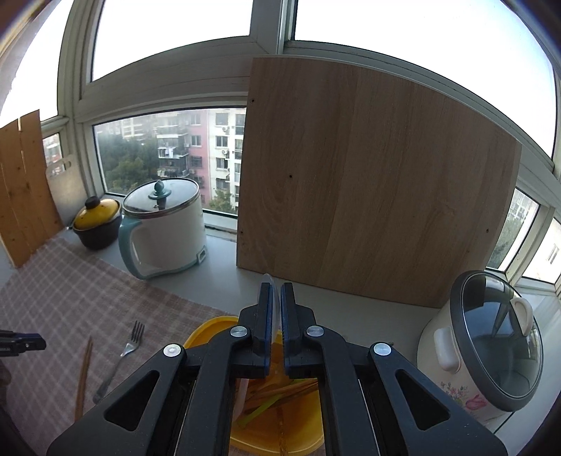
* **pixel (360, 94) vs pixel (297, 241) closest:** pixel (360, 94)
* **greater camera distance (pixel (306, 388), pixel (192, 105)):** pixel (192, 105)
* **3D dist pixel (306, 388) to pixel (129, 278):** 0.413 meters
